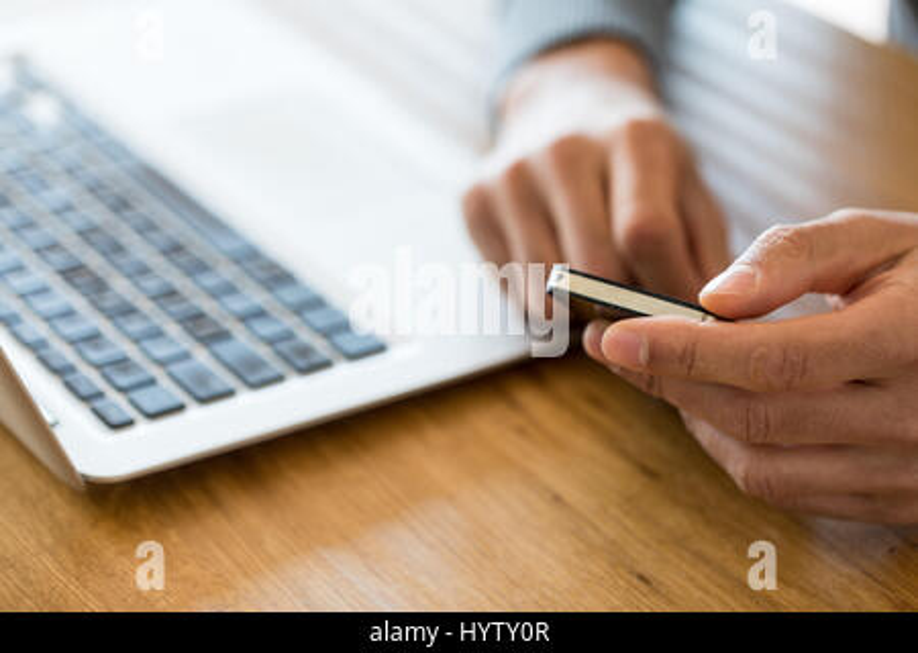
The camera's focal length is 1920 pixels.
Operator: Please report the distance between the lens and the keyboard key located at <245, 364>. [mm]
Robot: 714 mm
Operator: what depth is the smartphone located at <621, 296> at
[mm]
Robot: 630 mm
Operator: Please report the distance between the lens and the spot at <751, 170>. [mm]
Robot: 875 mm
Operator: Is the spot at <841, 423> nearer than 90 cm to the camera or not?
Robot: yes
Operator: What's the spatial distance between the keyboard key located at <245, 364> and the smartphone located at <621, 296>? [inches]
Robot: 6.3 in
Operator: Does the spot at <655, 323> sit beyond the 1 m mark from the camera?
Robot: no
